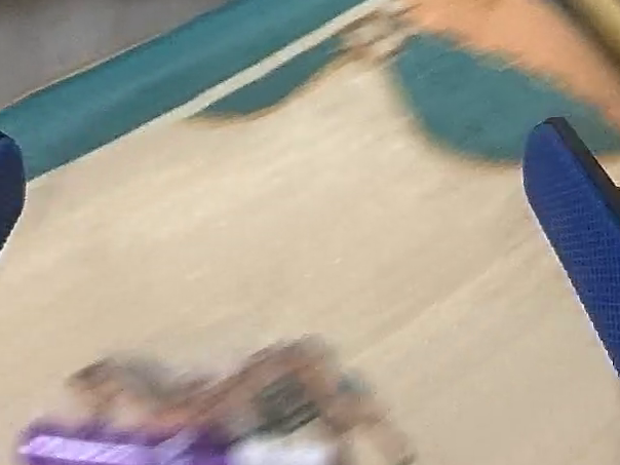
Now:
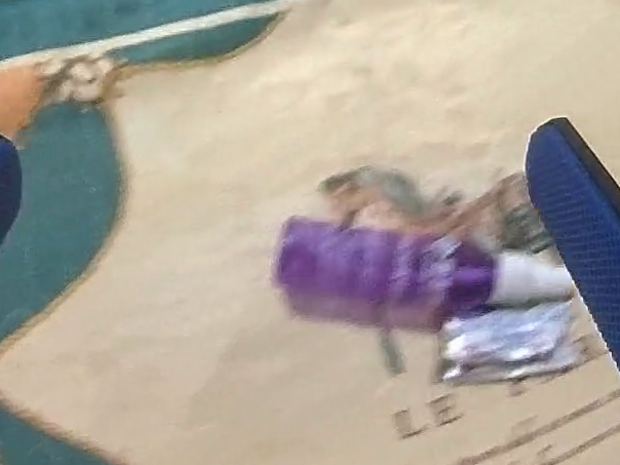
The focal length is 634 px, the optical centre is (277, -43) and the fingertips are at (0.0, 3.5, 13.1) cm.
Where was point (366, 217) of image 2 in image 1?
[114, 409]
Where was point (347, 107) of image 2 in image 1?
[82, 299]
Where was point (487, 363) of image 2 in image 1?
out of view
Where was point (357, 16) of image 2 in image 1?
[85, 199]
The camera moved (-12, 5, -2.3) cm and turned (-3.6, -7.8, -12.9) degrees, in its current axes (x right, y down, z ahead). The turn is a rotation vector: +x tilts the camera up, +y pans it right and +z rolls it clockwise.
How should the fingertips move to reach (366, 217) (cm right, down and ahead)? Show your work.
In image 1: (114, 409)
Lens distortion: too large to triangulate
Estimated depth ≈ 26.5 cm
Right of the camera ≈ 4.0 cm
Down from the camera ≈ 11.6 cm
Offset = (right, down, depth) - fingertips = (4.0, 11.6, 26.5) - (0.0, 3.5, 13.1) = (4.0, 8.1, 13.4) cm
Between the fingers? no
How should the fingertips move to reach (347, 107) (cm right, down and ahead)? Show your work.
In image 1: (82, 299)
Lens distortion: too large to triangulate
Estimated depth ≈ 30.1 cm
Right of the camera ≈ 3.4 cm
Down from the camera ≈ 7.3 cm
Offset = (right, down, depth) - fingertips = (3.4, 7.3, 30.1) - (0.0, 3.5, 13.1) = (3.4, 3.8, 17.0) cm
Between the fingers? no
